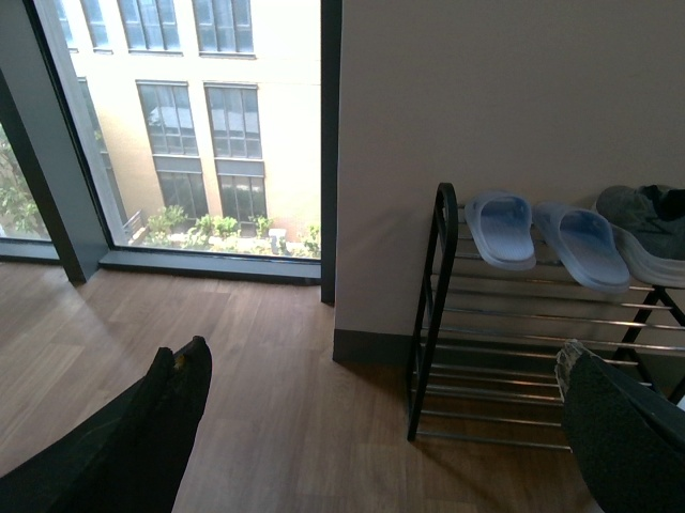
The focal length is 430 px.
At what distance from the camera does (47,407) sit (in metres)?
0.988

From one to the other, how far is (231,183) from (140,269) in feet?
1.463

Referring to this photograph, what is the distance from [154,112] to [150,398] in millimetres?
1277

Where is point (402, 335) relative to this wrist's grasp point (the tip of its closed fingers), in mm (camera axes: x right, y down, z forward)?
(128, 144, 865)

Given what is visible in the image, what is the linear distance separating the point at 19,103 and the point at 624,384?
1.400m

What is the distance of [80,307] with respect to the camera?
50.43 inches

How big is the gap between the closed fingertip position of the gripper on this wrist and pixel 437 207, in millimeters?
634

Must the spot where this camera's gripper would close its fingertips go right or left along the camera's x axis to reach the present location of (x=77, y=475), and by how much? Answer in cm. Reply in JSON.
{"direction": "left", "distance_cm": 4.6}

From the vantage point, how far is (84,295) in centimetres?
132.3

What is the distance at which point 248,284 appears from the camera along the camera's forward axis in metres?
1.328

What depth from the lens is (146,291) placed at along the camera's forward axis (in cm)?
133.6

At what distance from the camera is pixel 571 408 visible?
92mm

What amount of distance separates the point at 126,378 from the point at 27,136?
2.263 ft

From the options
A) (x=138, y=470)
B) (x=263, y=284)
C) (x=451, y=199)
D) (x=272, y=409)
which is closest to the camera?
(x=138, y=470)

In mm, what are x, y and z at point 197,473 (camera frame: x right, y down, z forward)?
(-285, 418, 836)

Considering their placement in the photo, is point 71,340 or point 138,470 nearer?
point 138,470

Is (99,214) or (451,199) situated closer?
(451,199)

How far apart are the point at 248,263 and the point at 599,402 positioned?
1.360 meters

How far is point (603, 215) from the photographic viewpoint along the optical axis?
27.32 inches

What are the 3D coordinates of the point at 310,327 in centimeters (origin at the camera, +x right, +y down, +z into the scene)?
(-8.6, 17.9, 117.1)

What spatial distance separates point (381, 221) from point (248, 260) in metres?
0.703

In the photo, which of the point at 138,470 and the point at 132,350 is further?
the point at 132,350

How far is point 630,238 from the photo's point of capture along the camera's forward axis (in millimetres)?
627

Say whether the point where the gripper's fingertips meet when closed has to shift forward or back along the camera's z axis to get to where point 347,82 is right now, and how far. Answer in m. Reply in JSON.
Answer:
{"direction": "forward", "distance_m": 0.605}

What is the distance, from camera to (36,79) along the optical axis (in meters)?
1.120

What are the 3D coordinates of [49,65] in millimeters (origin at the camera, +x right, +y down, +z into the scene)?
(-774, -521, 1120)

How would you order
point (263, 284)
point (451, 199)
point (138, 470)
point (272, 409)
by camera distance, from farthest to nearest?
point (263, 284), point (272, 409), point (451, 199), point (138, 470)
